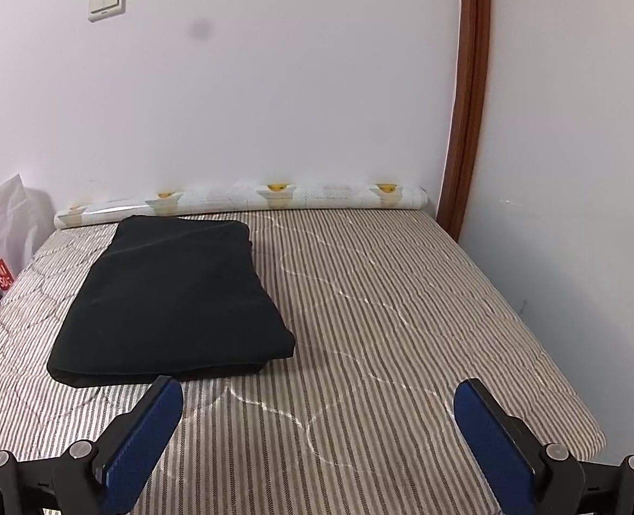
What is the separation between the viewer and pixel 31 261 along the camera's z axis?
1.716 feet

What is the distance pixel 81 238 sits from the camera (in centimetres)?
59.7

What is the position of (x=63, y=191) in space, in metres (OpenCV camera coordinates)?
(-0.617, -0.177, 0.638)

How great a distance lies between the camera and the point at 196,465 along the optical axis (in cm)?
25.5

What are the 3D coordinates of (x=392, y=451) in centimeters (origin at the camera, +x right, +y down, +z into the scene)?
(7.5, 18.8, 28.2)

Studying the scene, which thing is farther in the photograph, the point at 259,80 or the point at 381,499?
the point at 259,80

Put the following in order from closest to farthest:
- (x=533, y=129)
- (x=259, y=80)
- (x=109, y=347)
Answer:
(x=109, y=347), (x=533, y=129), (x=259, y=80)

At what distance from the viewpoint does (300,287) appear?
19.36 inches

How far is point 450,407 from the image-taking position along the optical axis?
1.066 ft

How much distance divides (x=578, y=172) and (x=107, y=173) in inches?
36.95

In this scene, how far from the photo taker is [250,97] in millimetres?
636

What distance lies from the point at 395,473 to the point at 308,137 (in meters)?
0.649

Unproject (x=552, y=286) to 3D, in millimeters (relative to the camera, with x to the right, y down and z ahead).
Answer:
(429, 43, 497)

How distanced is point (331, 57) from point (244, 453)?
0.705m

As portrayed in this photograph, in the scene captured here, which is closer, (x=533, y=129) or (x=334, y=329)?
(x=334, y=329)

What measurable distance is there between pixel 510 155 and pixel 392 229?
300 millimetres

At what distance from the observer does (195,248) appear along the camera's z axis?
43.7cm

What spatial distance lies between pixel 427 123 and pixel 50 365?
2.762ft

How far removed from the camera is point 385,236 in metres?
0.641

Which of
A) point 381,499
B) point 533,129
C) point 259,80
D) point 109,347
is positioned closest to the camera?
point 381,499

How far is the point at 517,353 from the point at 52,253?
2.861 feet

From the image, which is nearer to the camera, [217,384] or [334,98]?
[217,384]

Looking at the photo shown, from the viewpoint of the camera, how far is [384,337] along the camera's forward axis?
41.3cm
